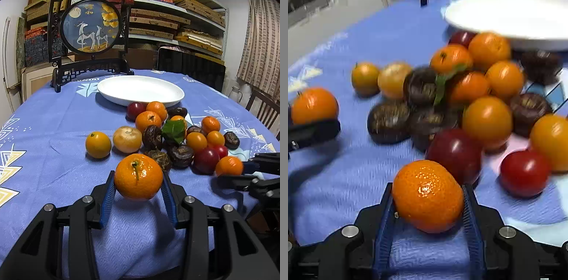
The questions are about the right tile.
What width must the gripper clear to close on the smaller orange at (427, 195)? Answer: 1.5in
